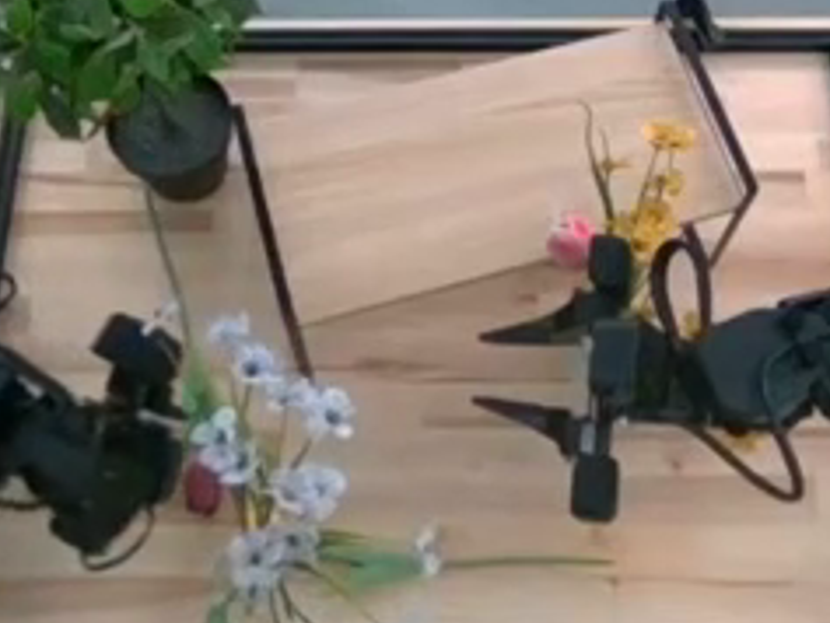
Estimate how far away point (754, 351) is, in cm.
64.2
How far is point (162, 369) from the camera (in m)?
0.884
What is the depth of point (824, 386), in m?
0.680
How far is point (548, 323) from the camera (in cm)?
76.4
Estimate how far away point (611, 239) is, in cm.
75.9
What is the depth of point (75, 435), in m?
0.777
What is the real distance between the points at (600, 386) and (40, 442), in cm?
38.1
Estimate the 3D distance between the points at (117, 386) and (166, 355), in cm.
5.9
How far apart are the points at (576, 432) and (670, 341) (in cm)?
8.6
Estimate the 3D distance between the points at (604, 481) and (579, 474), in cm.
1.6
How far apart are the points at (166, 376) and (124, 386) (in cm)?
3.7
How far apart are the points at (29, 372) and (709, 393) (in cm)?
45.8
